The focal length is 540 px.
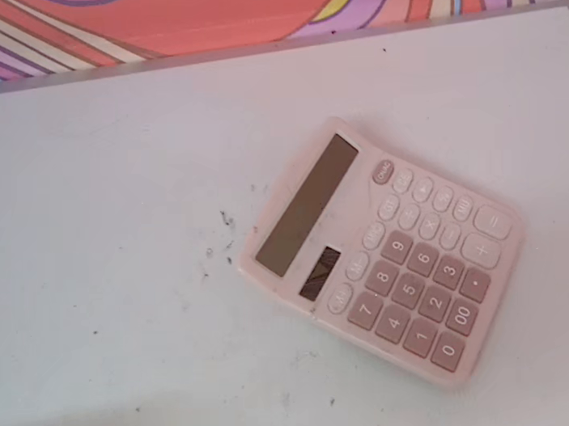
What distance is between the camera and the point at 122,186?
41.9cm

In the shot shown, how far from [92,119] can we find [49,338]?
16.8 cm

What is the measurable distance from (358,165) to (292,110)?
0.099 metres

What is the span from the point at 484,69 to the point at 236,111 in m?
0.194

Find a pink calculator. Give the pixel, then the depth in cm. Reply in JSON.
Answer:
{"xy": [381, 253], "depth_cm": 31.8}

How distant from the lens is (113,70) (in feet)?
1.658

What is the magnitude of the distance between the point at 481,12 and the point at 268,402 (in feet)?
1.188

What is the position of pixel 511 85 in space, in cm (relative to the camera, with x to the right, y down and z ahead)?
(17.5, -9.3, 39.8)

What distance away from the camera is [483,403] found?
27.7cm

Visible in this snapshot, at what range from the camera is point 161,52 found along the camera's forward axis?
1.691ft

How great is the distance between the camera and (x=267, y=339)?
1.079 feet

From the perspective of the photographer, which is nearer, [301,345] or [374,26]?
[301,345]

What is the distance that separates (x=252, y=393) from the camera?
0.313 metres

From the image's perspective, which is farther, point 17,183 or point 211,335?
point 17,183

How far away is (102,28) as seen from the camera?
0.503 m

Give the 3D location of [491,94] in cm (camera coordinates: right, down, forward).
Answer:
(15.9, -8.6, 39.8)

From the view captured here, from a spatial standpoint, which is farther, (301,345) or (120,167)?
(120,167)

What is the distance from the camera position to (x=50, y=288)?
383mm
